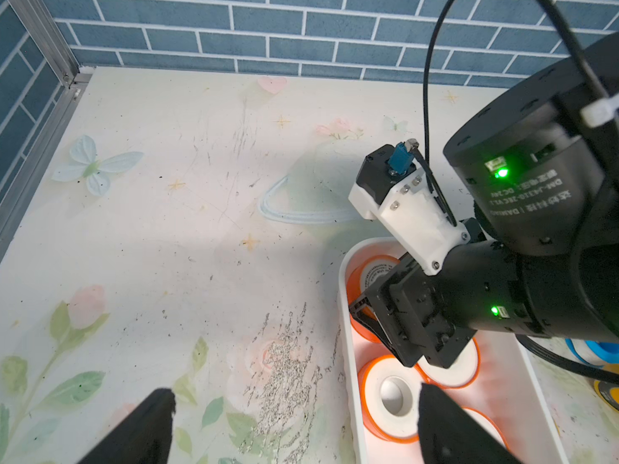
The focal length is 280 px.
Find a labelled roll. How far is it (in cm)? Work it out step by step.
Location: (455, 377)
Edge pixels: (423, 379), (479, 358)
Size in the image = sqrt((479 - 423)**2 + (379 - 358)**2) = 60 px
Real size ~ 6.4 cm
Distance from the camera = focal length * real size / size in the image = 280 * 6.4 / 60 = 29.9 cm
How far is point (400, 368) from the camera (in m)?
0.283
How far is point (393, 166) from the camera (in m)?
0.192
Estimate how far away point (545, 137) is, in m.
0.113
